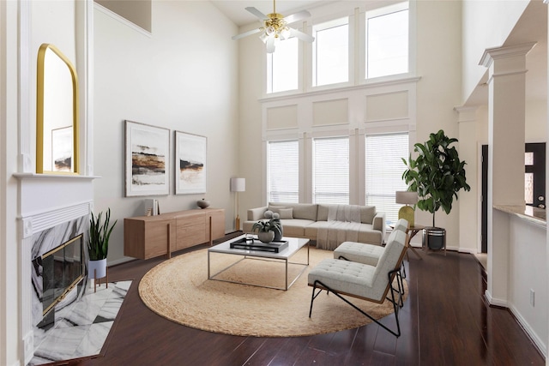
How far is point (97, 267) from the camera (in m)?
3.240
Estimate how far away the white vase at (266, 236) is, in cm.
377.7
